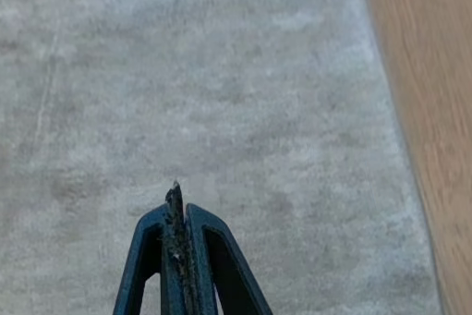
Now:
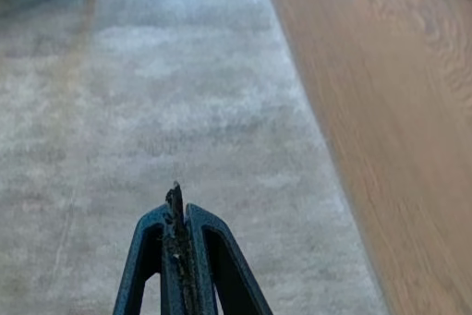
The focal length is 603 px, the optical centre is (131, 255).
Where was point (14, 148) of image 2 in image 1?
out of view
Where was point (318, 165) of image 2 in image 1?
[346, 1]
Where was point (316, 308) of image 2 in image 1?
[333, 180]
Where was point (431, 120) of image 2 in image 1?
out of view
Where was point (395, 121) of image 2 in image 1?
out of view
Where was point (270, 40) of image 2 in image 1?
out of view
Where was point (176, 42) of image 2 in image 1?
out of view
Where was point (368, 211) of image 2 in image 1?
[401, 59]
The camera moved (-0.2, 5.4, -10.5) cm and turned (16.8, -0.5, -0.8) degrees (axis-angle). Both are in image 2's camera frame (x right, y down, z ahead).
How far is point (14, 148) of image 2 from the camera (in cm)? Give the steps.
Match in image 1: out of view, so can't triangulate
Estimated depth ≈ 107.4 cm
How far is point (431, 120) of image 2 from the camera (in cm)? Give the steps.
Match in image 1: out of view, so can't triangulate
Estimated depth ≈ 105.3 cm
